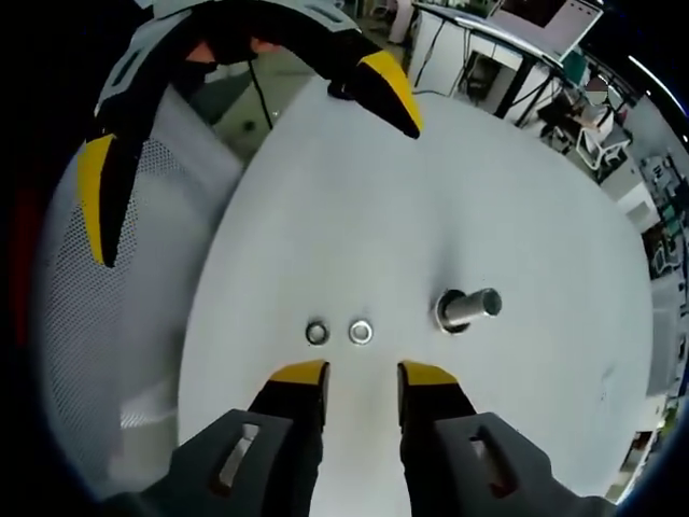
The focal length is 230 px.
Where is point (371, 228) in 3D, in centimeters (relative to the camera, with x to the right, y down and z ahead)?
(1.6, -3.1, 20.5)

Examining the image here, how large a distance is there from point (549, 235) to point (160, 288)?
453 millimetres

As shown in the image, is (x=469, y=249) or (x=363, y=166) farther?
(x=363, y=166)

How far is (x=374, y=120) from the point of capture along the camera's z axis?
0.260 meters

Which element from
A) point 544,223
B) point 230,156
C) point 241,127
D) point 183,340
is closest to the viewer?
point 183,340

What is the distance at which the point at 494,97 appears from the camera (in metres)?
1.371

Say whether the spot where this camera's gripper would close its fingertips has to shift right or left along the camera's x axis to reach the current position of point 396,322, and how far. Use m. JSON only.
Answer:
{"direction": "right", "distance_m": 0.030}

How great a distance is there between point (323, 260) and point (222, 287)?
0.096m

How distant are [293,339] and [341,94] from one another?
322mm

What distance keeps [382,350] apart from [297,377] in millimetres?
98

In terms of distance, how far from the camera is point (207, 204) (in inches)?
7.77

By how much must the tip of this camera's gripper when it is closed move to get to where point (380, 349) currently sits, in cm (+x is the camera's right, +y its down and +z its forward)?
(1.7, 0.7, 4.6)

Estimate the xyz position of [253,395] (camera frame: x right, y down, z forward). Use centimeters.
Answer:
(-8.3, 10.9, 15.2)

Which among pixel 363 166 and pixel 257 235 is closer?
pixel 257 235

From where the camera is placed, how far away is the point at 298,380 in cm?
8.5

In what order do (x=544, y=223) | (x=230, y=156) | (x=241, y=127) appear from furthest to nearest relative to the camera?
(x=241, y=127), (x=544, y=223), (x=230, y=156)

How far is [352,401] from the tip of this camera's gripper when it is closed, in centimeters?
5.7

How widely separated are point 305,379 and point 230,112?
1.931m

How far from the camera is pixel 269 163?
0.745 feet

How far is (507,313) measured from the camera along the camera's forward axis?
0.186 meters

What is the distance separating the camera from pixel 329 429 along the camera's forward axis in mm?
148

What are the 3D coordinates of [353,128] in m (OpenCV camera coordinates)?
(-0.001, -0.168, 0.252)

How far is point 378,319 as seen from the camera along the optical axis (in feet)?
0.589

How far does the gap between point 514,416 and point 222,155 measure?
1.350 feet

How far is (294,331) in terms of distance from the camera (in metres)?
0.173

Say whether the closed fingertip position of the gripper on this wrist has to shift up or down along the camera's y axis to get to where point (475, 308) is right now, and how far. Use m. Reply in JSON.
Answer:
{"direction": "up", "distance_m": 0.033}
